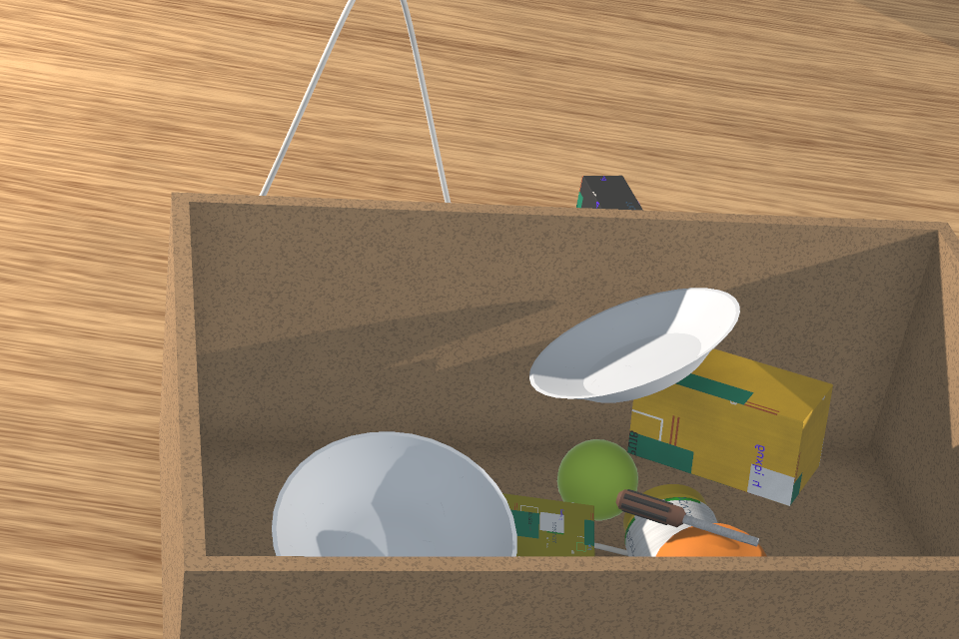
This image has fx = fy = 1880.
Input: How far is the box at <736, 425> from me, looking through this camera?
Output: Roughly 1.35 metres from the viewpoint.
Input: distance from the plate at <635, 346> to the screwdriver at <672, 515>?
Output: Around 0.20 metres.
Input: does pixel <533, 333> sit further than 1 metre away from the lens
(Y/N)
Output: Y
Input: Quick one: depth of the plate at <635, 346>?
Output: It's about 1.40 metres away.
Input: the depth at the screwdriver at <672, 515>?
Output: That's 1.23 metres.
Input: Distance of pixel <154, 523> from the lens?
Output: I'd estimate 1.39 metres.
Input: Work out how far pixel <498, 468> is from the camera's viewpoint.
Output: About 1.49 metres.
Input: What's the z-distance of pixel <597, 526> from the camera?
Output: Close to 1.45 metres.
